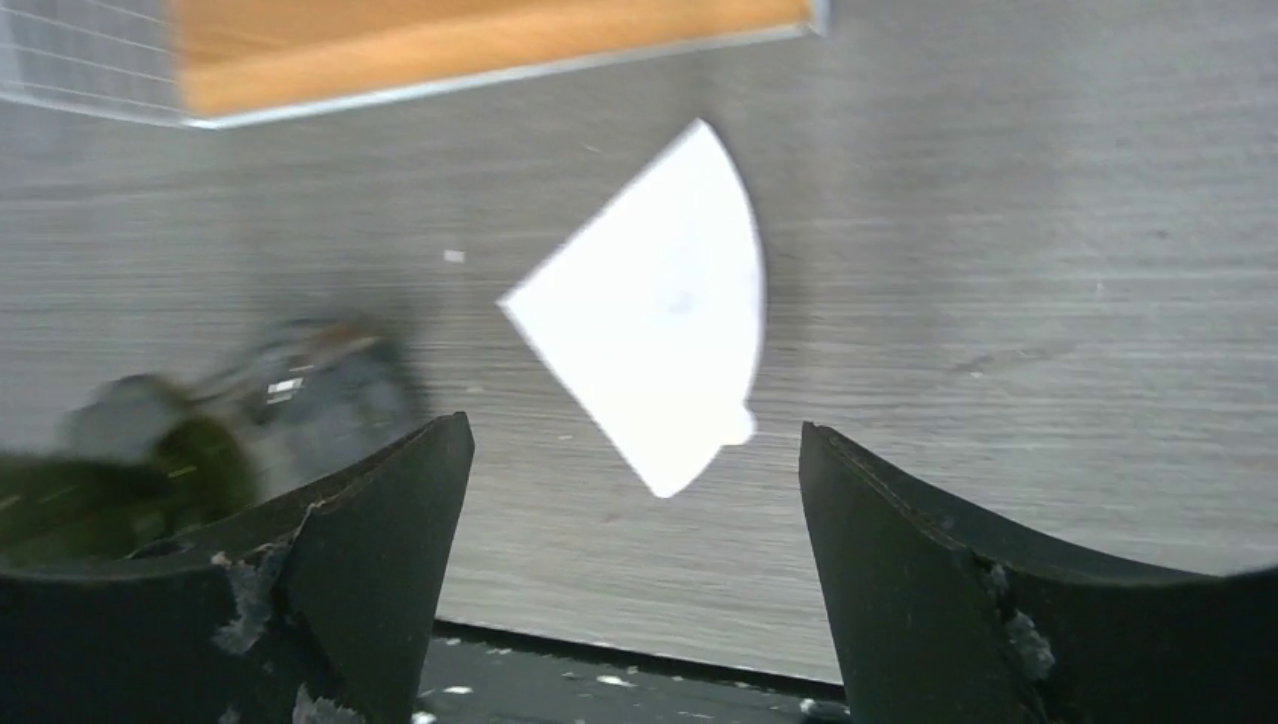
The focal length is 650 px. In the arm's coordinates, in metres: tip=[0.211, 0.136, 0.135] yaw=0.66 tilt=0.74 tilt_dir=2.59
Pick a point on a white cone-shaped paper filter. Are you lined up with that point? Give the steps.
White cone-shaped paper filter: pixel (636, 309)
Where the gripper would land if it went straight down: (730, 346)
Gap right in the picture ≈ -0.041 m
Gap up in the picture ≈ 0.013 m
Picture right, in the arm's axes = (cos(yaw), sin(yaw)) = (cos(0.66), sin(0.66)) = (0.790, 0.613)
Picture up, in the arm's axes = (-sin(yaw), cos(yaw)) = (-0.613, 0.790)
Move = gap right × picture right + gap up × picture up = -0.041 × (0.790, 0.613) + 0.013 × (-0.613, 0.790) = (-0.040, -0.015) m
Target = tip + move = (0.211, 0.136) + (-0.040, -0.015) = (0.171, 0.121) m
Distance to move = √((-0.040)² + (-0.015)²) = 0.043 m
Lined up (within 0.02 m)? 0.043 ≥ 0.02, so no
